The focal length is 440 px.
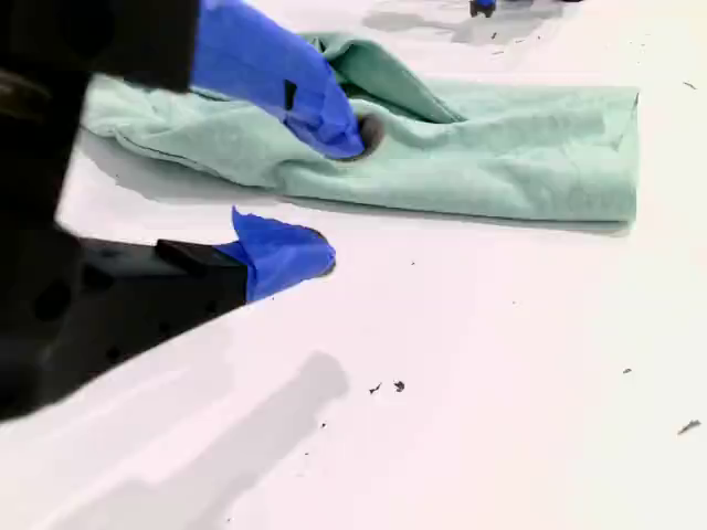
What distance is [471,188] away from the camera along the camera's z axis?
20.0 centimetres

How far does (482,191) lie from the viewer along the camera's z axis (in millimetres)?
199
